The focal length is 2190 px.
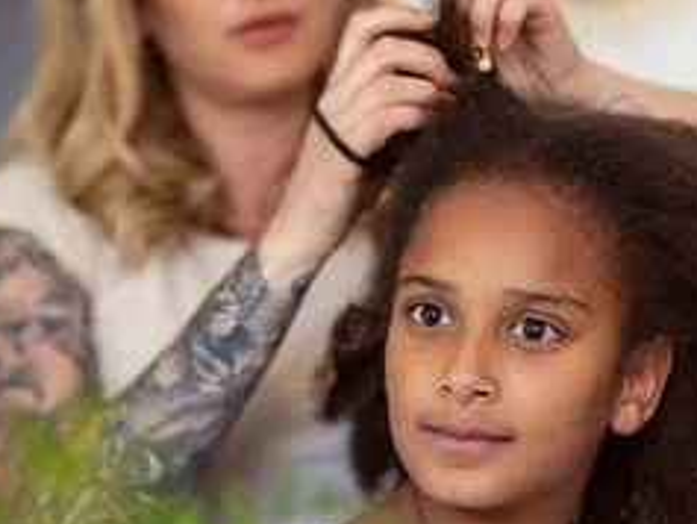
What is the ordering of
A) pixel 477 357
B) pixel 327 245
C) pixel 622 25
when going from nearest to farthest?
1. pixel 477 357
2. pixel 327 245
3. pixel 622 25

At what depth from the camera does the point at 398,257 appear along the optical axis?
1.31 m

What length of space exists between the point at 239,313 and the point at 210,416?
7cm

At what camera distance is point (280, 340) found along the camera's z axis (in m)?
1.45

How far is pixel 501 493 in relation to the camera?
122 cm

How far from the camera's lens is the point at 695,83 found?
1.64m

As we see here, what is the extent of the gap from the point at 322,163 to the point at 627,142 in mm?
216

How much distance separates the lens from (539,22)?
4.65ft

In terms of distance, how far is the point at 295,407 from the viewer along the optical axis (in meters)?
1.52

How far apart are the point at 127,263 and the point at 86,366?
8 centimetres

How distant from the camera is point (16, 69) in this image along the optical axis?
3.24 m

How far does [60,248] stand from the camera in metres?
1.57

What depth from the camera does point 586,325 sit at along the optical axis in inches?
48.5

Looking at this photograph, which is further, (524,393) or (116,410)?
(116,410)

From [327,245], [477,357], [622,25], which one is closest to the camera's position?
[477,357]

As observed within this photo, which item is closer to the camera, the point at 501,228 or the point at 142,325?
the point at 501,228

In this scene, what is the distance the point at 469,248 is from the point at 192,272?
0.39 m

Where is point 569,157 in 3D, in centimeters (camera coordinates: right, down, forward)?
(13, -6, 126)

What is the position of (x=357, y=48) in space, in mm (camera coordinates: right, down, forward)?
(5, -132, 1357)

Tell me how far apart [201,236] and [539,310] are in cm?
43

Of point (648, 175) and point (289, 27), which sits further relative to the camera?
point (289, 27)

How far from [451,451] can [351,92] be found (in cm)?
27

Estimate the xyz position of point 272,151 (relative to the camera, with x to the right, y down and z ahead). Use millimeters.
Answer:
(-56, -80, 1596)
